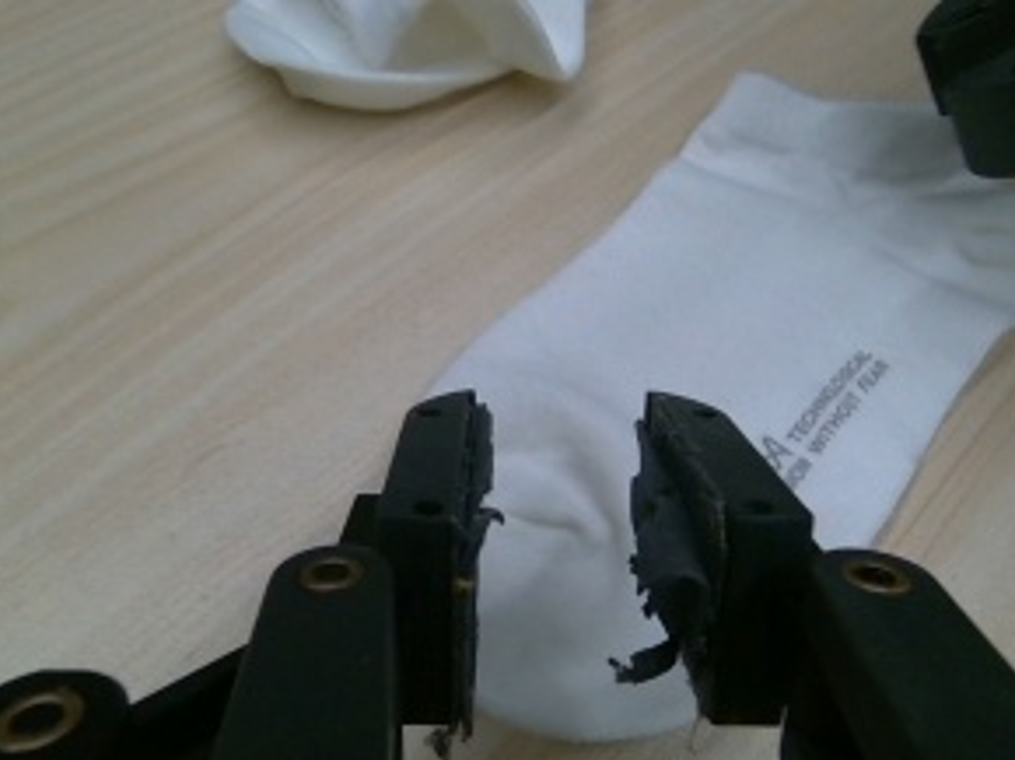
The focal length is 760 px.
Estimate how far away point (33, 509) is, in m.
0.13
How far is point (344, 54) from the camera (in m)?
0.19
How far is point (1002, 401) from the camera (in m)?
0.16
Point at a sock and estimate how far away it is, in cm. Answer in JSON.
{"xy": [813, 271], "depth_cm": 17.2}
